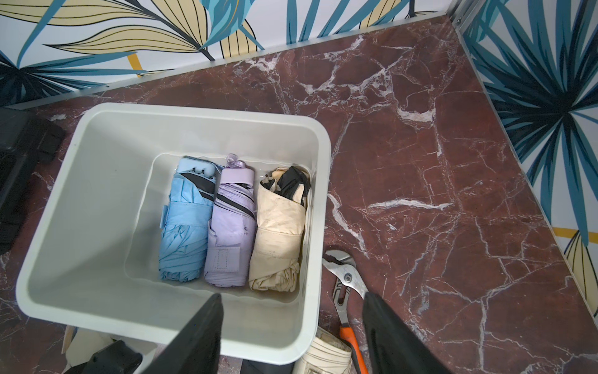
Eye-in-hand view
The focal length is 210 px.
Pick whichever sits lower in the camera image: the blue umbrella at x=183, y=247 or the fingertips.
In the camera image, the fingertips appear lower than the blue umbrella at x=183, y=247.
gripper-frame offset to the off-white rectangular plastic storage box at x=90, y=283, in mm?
Move 241 mm left, 120 mm down and 107 mm forward.
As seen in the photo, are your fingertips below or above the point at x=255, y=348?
The fingertips appear above the point at x=255, y=348 in the photo.
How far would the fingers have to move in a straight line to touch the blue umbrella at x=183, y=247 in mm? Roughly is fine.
Approximately 254 mm.
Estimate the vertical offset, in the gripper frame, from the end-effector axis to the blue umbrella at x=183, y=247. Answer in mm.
In the gripper's frame, the vertical correction needed to align with the blue umbrella at x=183, y=247 is 117 mm down.
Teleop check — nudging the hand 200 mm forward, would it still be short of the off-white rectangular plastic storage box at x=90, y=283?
no
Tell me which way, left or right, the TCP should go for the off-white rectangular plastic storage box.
Confirmed: left.
